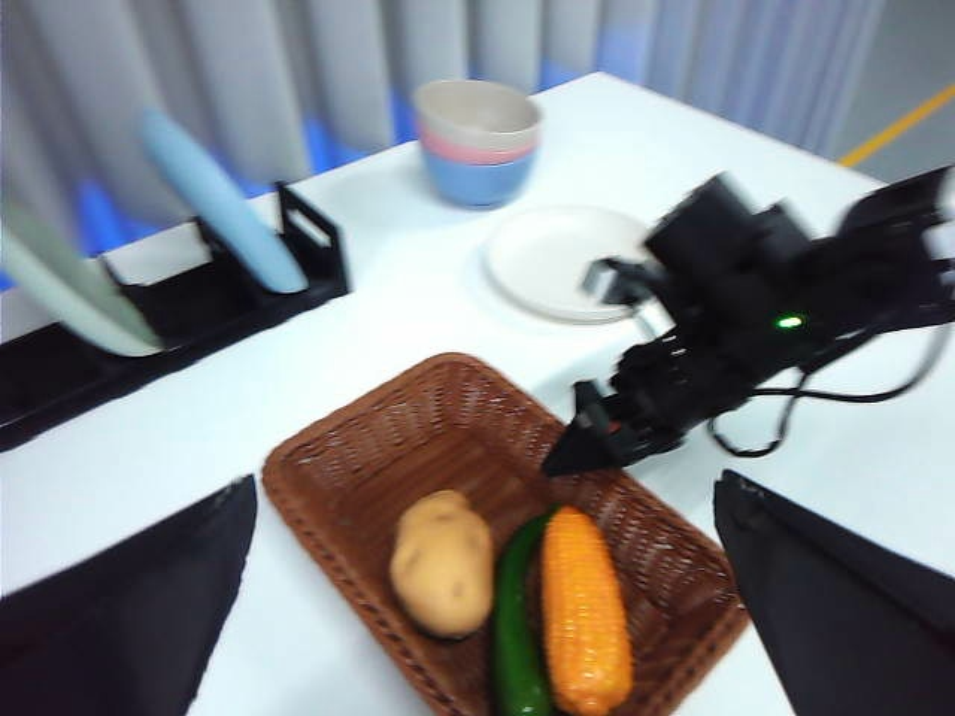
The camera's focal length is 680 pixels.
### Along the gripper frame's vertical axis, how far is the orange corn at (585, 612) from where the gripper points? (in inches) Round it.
8 inches down

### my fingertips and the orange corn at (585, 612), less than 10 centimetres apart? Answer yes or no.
no

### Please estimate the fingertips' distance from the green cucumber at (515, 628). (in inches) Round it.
12 inches

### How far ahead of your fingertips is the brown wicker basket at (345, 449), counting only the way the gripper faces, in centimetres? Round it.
34 centimetres

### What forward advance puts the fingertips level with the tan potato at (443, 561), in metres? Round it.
0.24 metres

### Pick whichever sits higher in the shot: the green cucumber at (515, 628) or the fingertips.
the fingertips

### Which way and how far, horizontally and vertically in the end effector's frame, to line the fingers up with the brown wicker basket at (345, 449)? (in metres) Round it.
0.11 metres left, 0.17 metres down

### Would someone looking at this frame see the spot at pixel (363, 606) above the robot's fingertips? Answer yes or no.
no

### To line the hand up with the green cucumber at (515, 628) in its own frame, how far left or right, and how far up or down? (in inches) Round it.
1 inch right, 9 inches down

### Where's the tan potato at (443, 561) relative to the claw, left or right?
left

